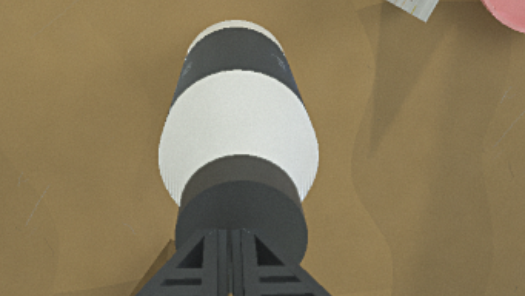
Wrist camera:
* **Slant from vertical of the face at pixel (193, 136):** 22 deg
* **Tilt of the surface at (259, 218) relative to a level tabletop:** 0 deg
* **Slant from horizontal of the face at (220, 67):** 90 deg
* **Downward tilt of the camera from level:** 65 deg
